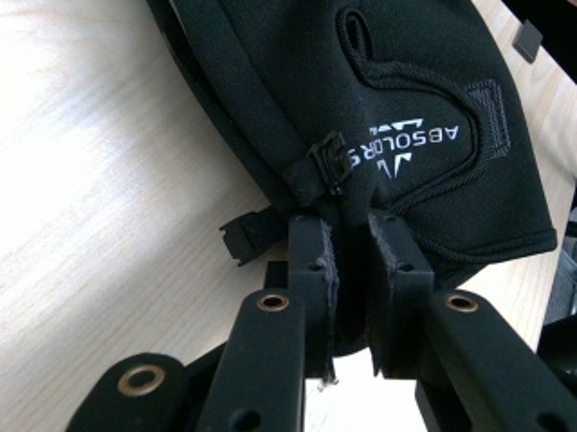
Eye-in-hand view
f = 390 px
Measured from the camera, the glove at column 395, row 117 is 4 in away.
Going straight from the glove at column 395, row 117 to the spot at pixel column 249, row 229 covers 2 in.
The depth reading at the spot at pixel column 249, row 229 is 4 in.
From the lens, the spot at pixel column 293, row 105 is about 4 in away.
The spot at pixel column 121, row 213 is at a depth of 5 in.
